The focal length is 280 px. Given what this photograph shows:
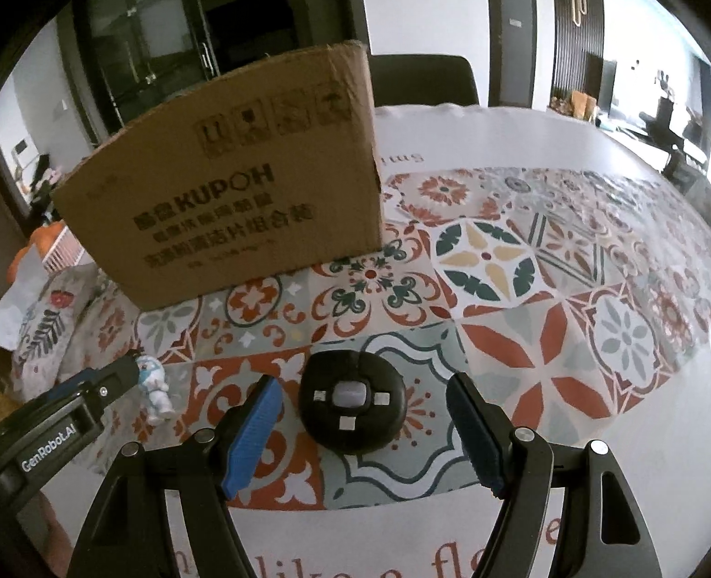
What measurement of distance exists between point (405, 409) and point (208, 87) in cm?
18.7

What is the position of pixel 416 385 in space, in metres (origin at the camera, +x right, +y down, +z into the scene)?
(0.034, 0.053, 0.148)

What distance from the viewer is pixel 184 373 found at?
0.563 feet

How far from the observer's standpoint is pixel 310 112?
0.125 metres

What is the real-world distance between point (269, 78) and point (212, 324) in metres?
0.172

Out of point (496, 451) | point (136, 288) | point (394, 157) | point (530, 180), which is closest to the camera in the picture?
point (496, 451)

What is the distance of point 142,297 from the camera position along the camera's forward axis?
0.197m

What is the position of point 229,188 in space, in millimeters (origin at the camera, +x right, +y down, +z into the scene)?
(-74, -60, 148)

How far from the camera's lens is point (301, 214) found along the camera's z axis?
175mm

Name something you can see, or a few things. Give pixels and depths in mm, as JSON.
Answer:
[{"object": "round black disc", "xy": [352, 403], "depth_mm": 121}]

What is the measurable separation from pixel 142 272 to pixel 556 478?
0.268 meters

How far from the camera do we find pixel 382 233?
205 millimetres

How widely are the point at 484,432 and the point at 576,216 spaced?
0.270 m

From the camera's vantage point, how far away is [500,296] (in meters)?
0.176

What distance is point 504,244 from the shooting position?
0.675 ft

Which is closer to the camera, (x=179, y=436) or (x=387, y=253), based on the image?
(x=179, y=436)

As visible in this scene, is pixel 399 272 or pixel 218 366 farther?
pixel 399 272

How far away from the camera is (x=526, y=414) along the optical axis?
0.410 feet
